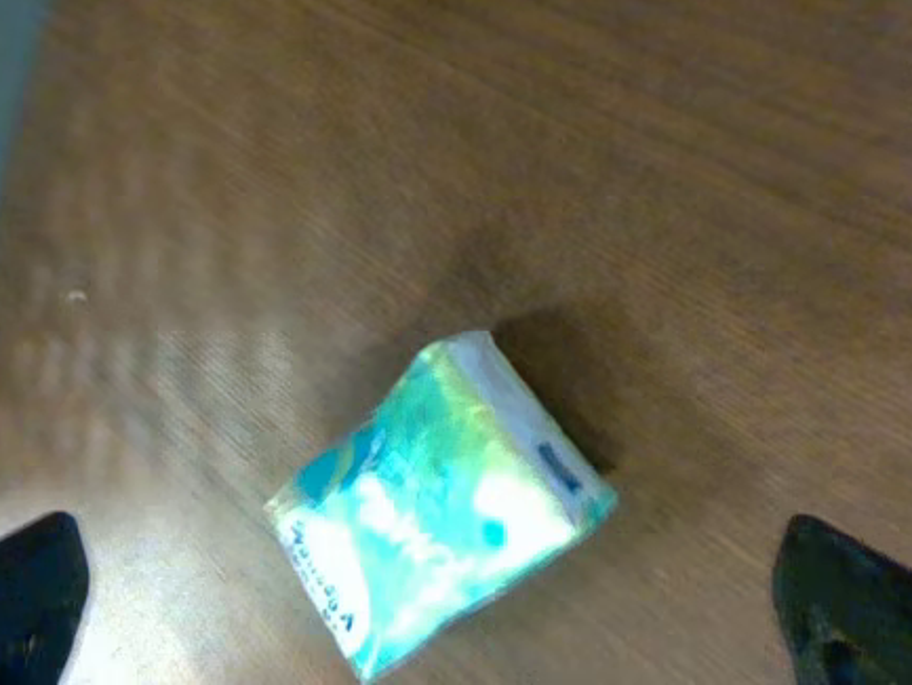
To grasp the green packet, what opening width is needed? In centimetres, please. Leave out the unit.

4.6

